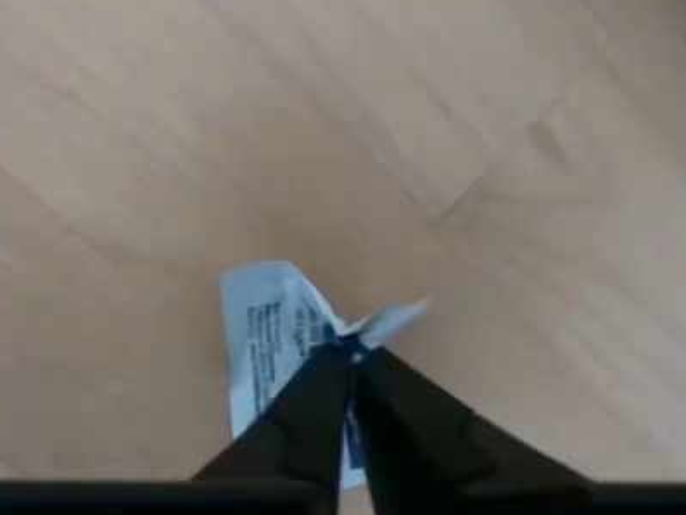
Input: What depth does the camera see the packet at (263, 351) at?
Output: About 4.2in.
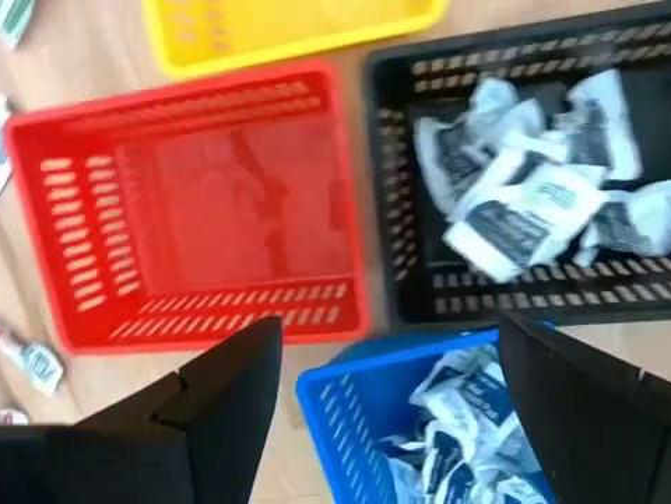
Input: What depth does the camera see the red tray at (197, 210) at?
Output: About 9.9in.
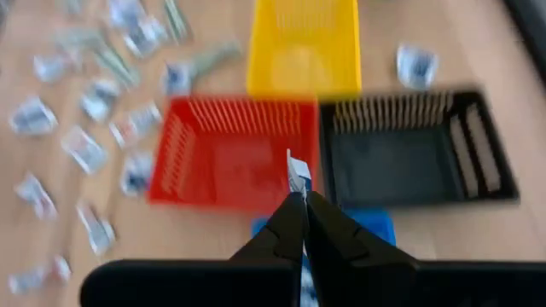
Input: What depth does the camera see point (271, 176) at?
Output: About 11.8in.
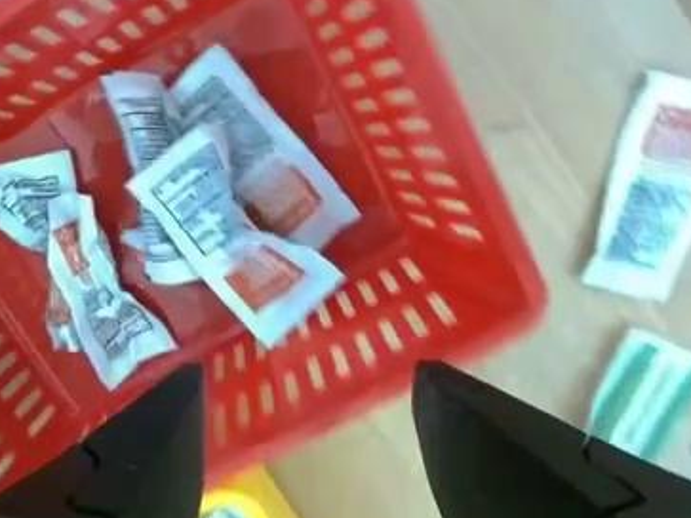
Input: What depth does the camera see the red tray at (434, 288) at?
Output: About 6.4in.
